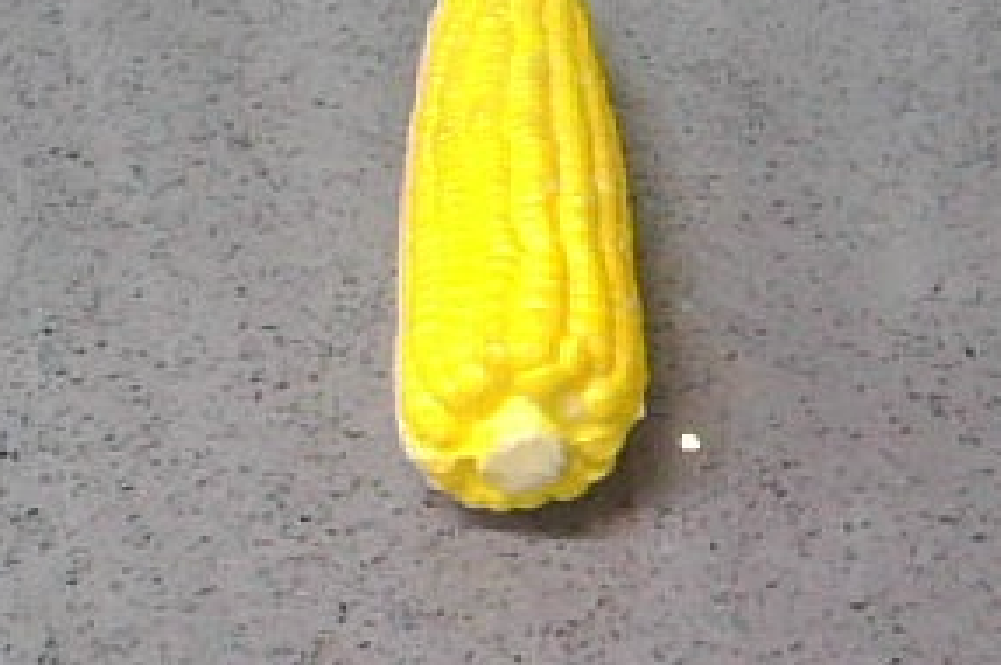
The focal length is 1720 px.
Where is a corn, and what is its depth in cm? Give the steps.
Location: (516, 288)
Opposite edges: (404, 222), (631, 222)
Size in the image = 631 − 404 = 227 px
Actual size ≈ 4.6 cm
Distance = focal length × actual size ÷ size in the image = 1720 × 4.6 ÷ 227 = 34.9 cm
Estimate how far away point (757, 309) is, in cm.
38.7
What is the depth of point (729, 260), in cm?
39.8
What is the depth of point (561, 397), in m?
0.316
